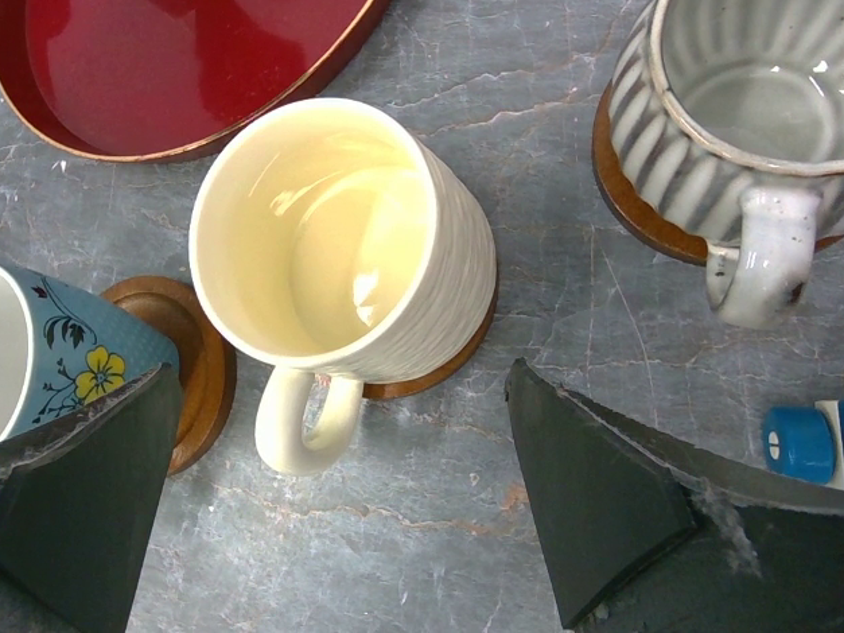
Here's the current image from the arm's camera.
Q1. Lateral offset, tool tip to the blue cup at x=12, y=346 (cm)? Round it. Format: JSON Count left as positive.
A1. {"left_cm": 15}

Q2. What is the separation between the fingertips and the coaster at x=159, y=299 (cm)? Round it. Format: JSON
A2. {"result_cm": 19}

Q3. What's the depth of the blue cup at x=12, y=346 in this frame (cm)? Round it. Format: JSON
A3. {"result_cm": 26}

